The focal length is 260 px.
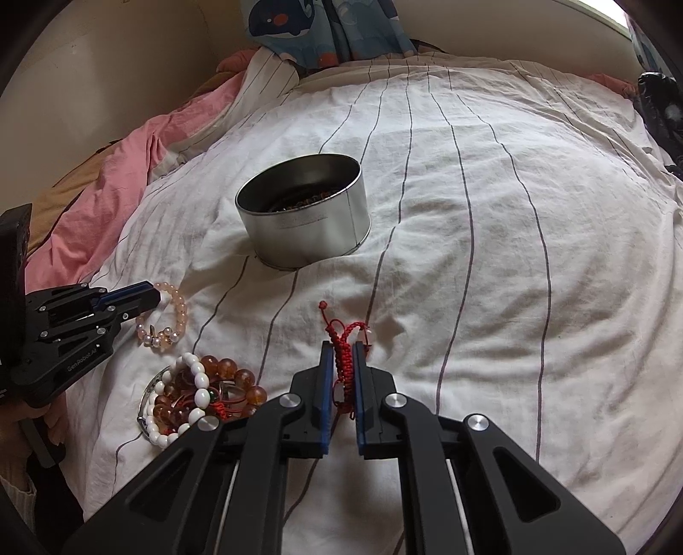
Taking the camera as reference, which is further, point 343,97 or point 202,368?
point 343,97

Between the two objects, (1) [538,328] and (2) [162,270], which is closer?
(1) [538,328]

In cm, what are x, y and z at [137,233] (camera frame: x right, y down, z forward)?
(-28.9, -7.5, 28.1)

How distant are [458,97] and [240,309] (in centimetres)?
53.6

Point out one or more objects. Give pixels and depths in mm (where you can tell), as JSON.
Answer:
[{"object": "round tin", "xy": [305, 226], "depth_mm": 155}, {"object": "red cord bracelet", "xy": [344, 354]}]

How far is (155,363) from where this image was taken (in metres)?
0.15

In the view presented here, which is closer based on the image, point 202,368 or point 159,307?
point 202,368

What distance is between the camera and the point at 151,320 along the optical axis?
172 mm

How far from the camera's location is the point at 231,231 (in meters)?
0.21

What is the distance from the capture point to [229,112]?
484 millimetres

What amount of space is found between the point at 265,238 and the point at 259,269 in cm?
2.7

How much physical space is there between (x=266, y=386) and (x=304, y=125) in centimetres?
42.6

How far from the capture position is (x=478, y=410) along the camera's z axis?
0.10 metres

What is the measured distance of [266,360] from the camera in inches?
5.56

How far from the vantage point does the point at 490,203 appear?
0.16 meters

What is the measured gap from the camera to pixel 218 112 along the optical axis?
0.47 metres

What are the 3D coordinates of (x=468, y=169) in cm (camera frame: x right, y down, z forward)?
(11.3, -10.6, 20.1)
